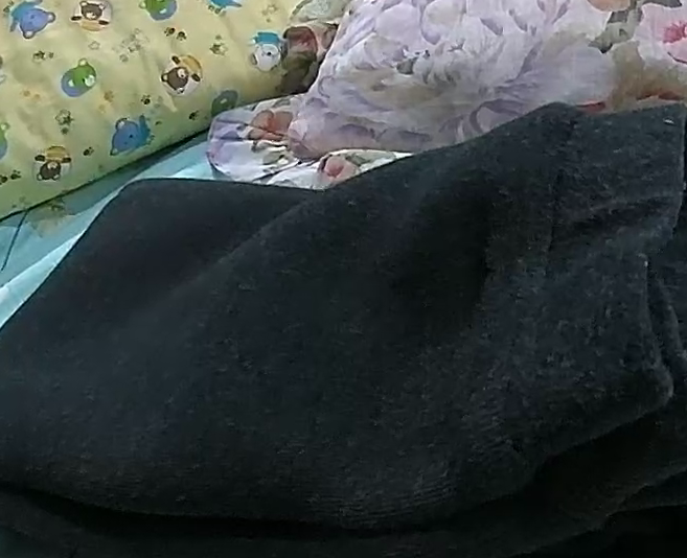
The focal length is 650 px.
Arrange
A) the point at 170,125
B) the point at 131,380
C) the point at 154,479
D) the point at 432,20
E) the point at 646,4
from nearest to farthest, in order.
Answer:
the point at 154,479 < the point at 131,380 < the point at 646,4 < the point at 432,20 < the point at 170,125

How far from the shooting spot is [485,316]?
14.1 centimetres

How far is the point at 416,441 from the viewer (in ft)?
0.427

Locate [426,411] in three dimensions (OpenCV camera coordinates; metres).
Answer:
(0.017, 0.028, 0.133)

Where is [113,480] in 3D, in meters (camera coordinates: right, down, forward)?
(-0.057, 0.047, 0.145)

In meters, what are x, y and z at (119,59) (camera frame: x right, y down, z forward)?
(-0.162, -0.171, 0.442)

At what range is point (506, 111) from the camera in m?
0.358

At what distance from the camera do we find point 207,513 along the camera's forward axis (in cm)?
13.8

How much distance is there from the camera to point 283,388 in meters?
0.144

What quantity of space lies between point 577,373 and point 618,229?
0.129 feet

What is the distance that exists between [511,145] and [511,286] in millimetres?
39

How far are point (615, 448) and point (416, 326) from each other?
2.22 inches

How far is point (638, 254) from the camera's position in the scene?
0.113 m

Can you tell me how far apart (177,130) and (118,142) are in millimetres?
48

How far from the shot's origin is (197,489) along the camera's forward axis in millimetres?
138

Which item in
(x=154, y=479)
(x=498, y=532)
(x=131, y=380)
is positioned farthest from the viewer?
(x=131, y=380)

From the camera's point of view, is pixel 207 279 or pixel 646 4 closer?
pixel 207 279

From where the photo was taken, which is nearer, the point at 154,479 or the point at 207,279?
the point at 154,479

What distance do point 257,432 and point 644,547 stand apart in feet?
0.308

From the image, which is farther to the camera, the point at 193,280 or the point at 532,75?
the point at 532,75

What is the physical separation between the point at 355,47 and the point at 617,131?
31.5cm

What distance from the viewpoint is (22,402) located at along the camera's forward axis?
0.173 metres

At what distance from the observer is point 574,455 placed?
0.366 ft
